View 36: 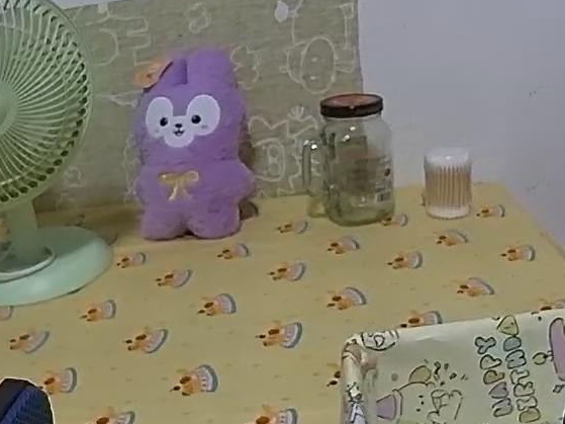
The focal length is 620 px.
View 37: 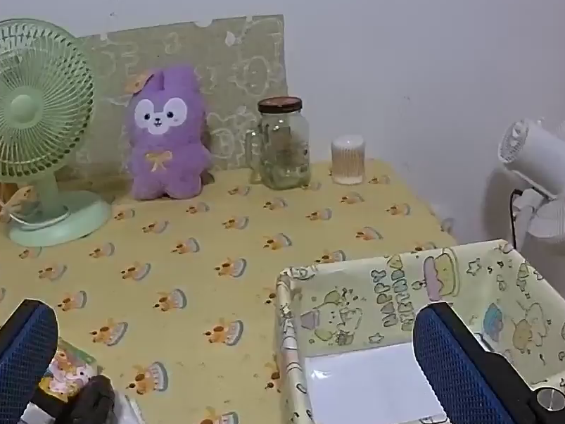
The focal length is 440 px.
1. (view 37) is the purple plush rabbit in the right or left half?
Left
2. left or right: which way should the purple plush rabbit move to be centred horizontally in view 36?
Right
